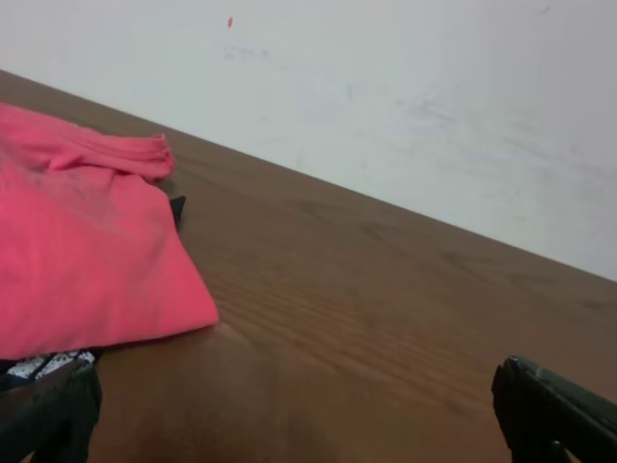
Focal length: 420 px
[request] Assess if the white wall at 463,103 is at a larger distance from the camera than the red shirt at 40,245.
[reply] yes
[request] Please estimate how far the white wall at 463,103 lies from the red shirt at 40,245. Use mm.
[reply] 490 mm
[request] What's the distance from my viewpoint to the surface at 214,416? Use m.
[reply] 0.260 m
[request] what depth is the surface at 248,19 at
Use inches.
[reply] 20.3 in
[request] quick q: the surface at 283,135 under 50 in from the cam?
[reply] yes
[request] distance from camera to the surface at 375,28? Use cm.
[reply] 50.3 cm
